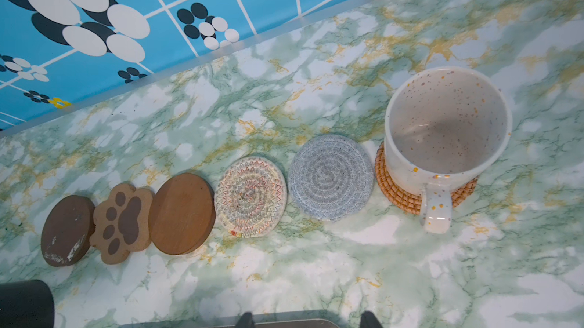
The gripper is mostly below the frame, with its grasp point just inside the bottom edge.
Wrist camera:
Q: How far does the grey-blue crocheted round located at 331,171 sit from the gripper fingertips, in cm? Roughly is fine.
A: 23
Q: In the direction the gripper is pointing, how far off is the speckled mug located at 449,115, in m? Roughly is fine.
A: 0.20
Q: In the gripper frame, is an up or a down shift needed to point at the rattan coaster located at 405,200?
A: down
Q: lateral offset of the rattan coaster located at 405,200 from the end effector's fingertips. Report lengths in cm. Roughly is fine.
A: right 12
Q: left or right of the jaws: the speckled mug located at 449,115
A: right
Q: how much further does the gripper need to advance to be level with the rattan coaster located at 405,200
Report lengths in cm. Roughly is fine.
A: 18
